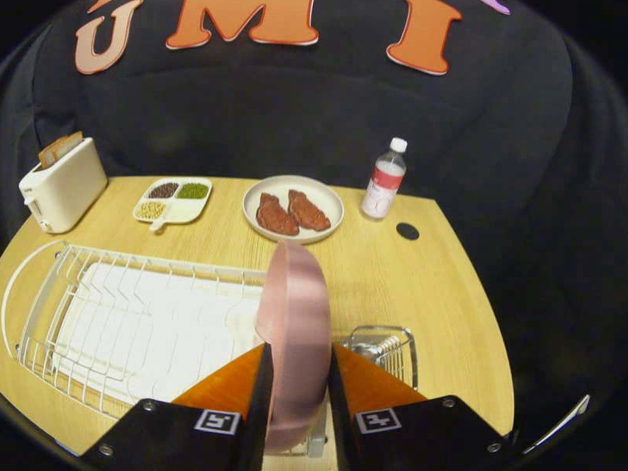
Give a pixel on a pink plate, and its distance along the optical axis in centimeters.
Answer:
[293,318], 11.2 centimeters

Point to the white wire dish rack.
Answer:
(134, 327)

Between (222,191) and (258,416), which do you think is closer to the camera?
(258,416)

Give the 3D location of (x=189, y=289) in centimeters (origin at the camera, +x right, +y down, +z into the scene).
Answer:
(-17.2, 8.5, 31.7)

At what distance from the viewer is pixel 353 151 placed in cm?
55.9

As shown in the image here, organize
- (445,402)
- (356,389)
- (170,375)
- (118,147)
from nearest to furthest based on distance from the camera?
1. (445,402)
2. (356,389)
3. (170,375)
4. (118,147)

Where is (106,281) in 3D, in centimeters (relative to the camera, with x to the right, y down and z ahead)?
(-31.9, 7.9, 29.0)

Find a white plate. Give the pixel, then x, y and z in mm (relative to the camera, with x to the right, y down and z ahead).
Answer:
(293,184), at (-41, -124, 524)

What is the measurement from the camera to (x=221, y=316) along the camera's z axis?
298mm

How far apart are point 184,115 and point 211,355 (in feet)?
1.839

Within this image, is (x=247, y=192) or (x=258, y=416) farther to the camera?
(x=247, y=192)

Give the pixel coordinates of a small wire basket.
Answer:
[387,346]

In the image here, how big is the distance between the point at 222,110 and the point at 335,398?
23.33 inches

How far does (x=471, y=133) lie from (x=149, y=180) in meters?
0.796

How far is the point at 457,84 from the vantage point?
405mm

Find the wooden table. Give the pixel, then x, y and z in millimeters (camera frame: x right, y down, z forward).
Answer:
(430, 296), at (194, 113, 380)

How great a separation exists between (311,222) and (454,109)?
459 millimetres

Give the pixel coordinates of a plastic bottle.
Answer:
[385, 180]

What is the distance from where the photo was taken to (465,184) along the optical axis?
0.622 m

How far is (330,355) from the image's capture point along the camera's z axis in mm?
112

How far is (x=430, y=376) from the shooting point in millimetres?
274

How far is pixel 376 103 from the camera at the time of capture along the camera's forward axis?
465 mm

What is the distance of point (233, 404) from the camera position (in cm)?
7.2
